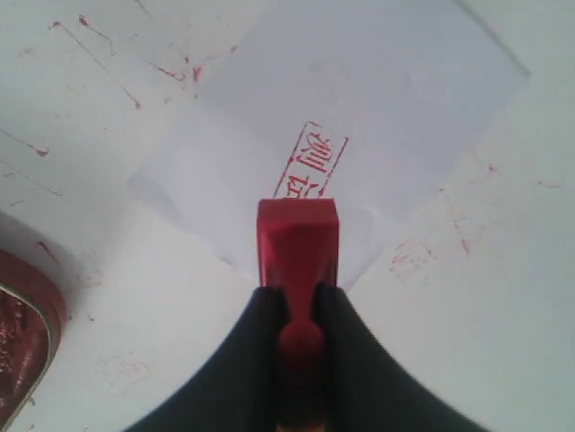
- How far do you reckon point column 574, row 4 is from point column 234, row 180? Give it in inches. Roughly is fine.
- approx. 6 inches
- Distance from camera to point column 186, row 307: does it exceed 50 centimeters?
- nope
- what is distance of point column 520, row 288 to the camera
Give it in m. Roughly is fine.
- approx. 0.23 meters
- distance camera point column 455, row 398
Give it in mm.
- approx. 248 millimeters
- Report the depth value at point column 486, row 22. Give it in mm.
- approx. 190 millimeters
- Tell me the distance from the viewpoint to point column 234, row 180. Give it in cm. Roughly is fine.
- approx. 19 centimeters
